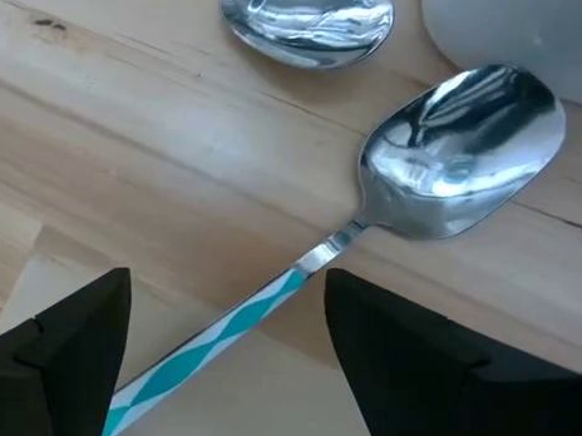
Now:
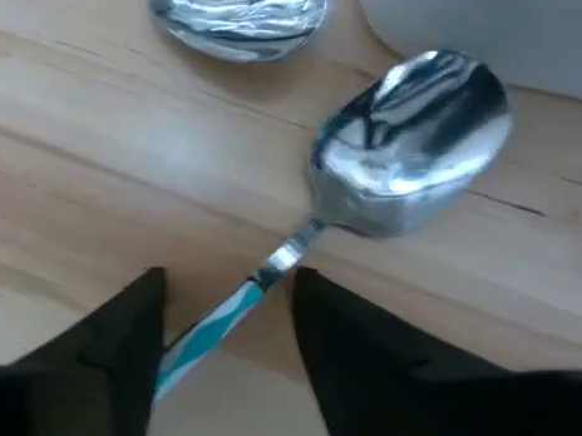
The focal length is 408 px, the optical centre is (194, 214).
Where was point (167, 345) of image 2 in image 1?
[212, 322]
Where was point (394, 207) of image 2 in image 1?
[434, 208]
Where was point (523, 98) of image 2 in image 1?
[577, 114]
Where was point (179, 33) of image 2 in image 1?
[247, 37]
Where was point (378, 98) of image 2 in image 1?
[429, 106]
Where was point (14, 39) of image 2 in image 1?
[93, 35]
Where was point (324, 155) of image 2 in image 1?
[371, 155]
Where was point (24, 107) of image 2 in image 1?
[98, 98]
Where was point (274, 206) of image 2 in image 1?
[322, 203]
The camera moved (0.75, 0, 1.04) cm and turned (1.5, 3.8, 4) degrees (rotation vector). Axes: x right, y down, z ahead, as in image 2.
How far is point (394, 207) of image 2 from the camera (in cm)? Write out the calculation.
Match in image 1: (434, 208)
Lens distortion: small
With the camera's turn undone = (434, 208) rotated by (-1.5, -3.8, -4) degrees = (398, 203)
Disparity in x = 398 - 394 = 4 px, too small to triangulate
Depth ≈ 9.6 cm
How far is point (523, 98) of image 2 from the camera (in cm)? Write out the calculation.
Match in image 1: (577, 114)
Lens distortion: small
With the camera's turn undone = (577, 114) rotated by (-1.5, -3.8, -4) degrees = (520, 107)
Disparity in y = 107 - 98 = 9 px, too small to triangulate
Depth ≈ 10.7 cm
